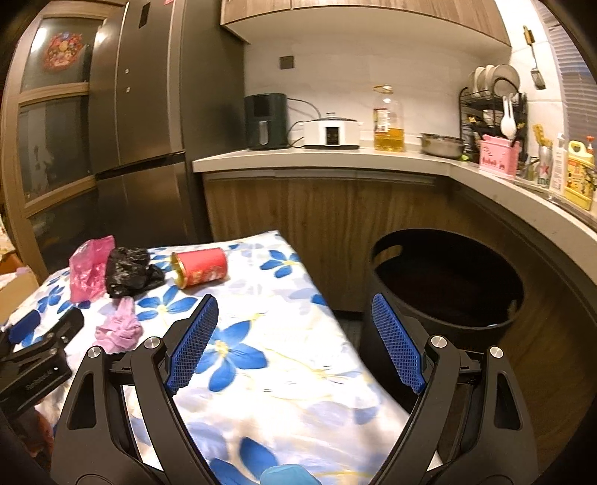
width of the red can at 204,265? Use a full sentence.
The breadth of the red can at 204,265 is about 2.0 inches.
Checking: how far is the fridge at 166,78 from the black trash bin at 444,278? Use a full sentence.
The direct distance between the fridge at 166,78 and the black trash bin at 444,278 works out to 40.1 inches.
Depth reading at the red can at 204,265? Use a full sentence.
From the viewpoint of this photo, the red can at 204,265 is 12.7 inches away.
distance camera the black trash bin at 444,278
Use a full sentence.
The camera depth at the black trash bin at 444,278 is 13.0 inches.
